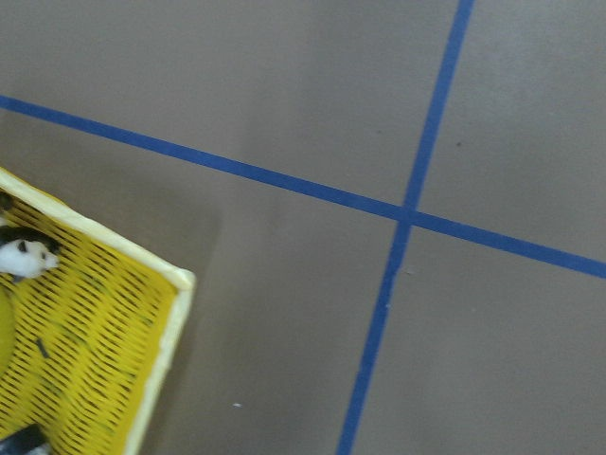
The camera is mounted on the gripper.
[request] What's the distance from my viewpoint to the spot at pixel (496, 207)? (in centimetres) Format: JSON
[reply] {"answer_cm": 29.5}
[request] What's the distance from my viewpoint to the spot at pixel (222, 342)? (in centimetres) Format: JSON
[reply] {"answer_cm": 32.1}
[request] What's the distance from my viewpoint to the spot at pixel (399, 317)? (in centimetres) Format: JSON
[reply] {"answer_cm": 30.4}
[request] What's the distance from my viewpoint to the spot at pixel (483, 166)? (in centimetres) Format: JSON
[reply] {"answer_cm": 29.7}
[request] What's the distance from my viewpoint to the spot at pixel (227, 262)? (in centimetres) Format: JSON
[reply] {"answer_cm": 32.3}
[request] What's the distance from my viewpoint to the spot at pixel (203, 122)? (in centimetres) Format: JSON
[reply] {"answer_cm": 32.9}
